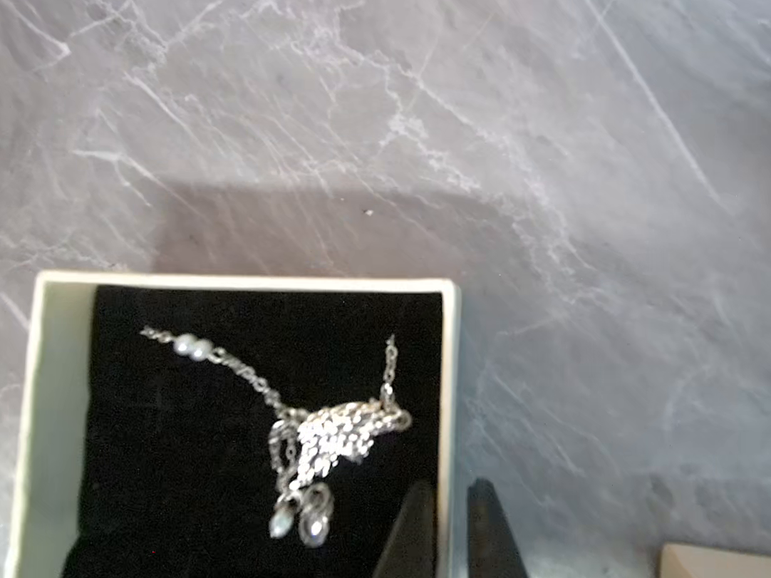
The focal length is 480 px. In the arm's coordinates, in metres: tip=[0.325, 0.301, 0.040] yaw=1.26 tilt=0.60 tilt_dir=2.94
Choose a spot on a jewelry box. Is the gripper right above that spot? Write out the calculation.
Jewelry box: at (49, 409)
Going straight down, the gripper lands at: (460, 464)
Gap right in the picture ≈ -0.088 m
Gap up in the picture ≈ 0.015 m
Picture right, in the arm's axes = (cos(yaw), sin(yaw)) = (cos(1.26), sin(1.26)) = (0.306, 0.952)
Picture up, in the arm's axes = (-sin(yaw), cos(yaw)) = (-0.952, 0.306)
Move = gap right · picture right + gap up · picture up = -0.088 · (0.306, 0.952) + 0.015 · (-0.952, 0.306) = (-0.041, -0.079) m
Goal = tip + move = (0.325, 0.301) + (-0.041, -0.079) = (0.284, 0.222) m
Distance to move = √((-0.041)² + (-0.079)²) = 0.089 m
Lined up (within 0.02 m)? 0.089 ≥ 0.02, so no
